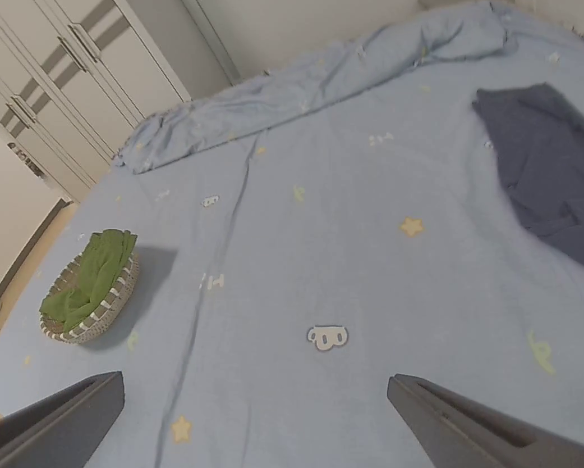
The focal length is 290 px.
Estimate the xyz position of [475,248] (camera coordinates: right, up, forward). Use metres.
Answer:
(0.241, -0.018, 0.354)

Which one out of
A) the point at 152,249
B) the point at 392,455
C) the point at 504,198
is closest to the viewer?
the point at 392,455

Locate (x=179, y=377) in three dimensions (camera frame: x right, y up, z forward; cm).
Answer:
(-16.1, -21.4, 38.2)

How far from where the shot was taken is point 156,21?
44.55 inches

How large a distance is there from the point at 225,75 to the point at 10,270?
10.558 ft

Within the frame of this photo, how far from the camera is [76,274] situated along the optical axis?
24.36 inches

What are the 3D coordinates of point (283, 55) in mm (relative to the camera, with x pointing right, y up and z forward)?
(-29, 1074, 1600)

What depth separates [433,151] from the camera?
1.632 feet

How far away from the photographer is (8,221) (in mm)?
2392

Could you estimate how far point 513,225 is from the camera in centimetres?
35.0

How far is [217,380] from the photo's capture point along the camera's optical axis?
1.190 feet

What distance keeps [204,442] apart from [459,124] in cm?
67.4

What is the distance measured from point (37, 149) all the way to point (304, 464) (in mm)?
2555

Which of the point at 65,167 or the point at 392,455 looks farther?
the point at 65,167

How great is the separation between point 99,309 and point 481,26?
114.4 cm

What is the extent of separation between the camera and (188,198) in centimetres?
72.8

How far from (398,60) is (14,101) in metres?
2.270

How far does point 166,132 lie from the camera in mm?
1039

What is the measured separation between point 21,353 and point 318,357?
0.837 meters

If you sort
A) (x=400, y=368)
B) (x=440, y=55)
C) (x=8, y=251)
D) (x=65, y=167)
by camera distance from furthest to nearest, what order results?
(x=8, y=251) → (x=65, y=167) → (x=440, y=55) → (x=400, y=368)

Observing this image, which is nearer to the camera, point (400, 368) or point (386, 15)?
point (400, 368)

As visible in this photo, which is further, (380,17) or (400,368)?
(380,17)

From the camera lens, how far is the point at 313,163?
2.004 feet
